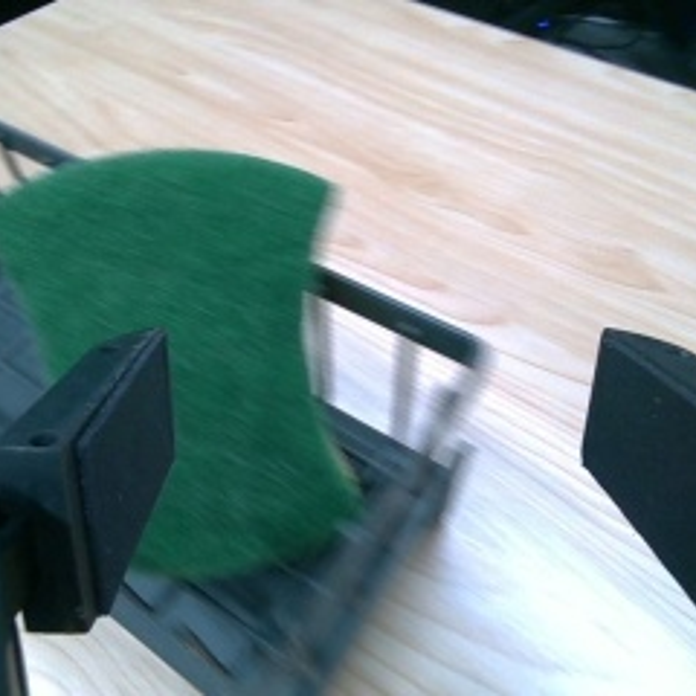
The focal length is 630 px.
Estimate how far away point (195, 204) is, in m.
0.145
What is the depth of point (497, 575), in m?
0.215
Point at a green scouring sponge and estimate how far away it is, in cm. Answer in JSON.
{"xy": [146, 239], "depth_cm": 14.7}
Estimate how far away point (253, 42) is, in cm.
45.0
